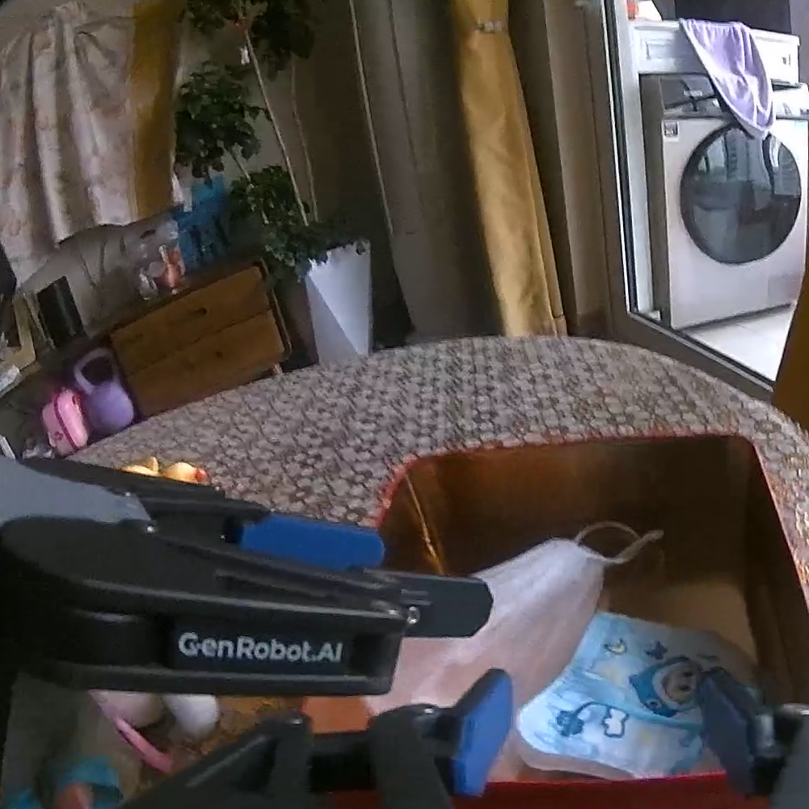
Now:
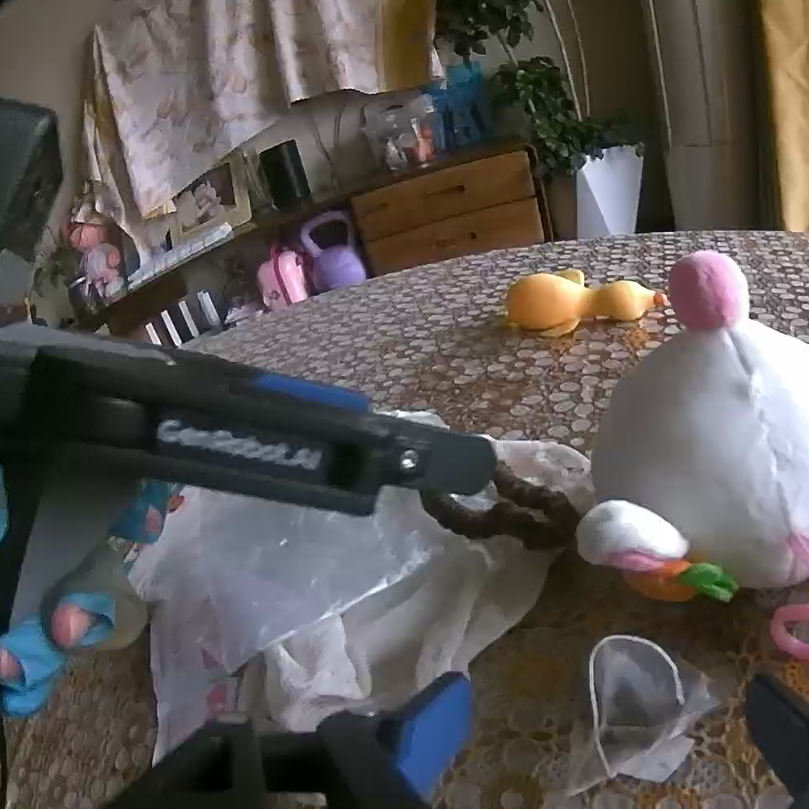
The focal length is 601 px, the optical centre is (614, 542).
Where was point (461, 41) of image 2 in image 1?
[197, 163]
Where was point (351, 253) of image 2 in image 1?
[117, 387]
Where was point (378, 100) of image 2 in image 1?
[133, 229]
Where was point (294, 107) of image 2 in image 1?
[61, 246]
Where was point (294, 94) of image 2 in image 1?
[59, 233]
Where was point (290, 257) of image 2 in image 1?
[68, 396]
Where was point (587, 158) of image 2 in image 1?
[312, 264]
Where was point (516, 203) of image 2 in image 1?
[253, 318]
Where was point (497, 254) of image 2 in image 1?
[149, 423]
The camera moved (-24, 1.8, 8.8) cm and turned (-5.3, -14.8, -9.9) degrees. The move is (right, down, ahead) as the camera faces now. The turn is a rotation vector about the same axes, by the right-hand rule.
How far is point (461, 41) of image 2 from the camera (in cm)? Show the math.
Same point in image 1: (197, 163)
Lens distortion: too large to triangulate
Depth ~ 117.6 cm
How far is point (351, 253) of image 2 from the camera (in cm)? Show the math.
Same point in image 1: (117, 387)
Lens distortion: too large to triangulate
Depth ~ 142.5 cm
